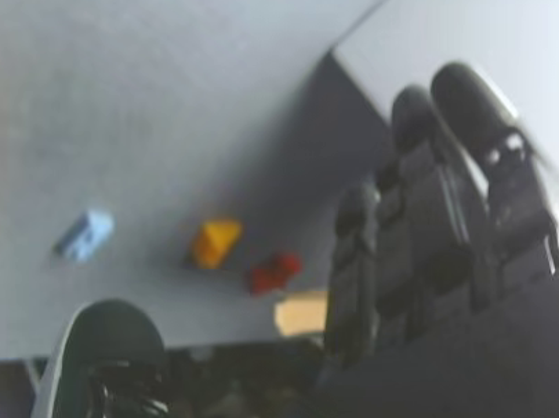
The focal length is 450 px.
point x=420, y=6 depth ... 10.3 inches
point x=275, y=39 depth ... 10.6 inches
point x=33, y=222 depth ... 11.6 inches
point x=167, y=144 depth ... 11.6 inches
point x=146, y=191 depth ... 12.5 inches
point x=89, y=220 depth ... 12.1 inches
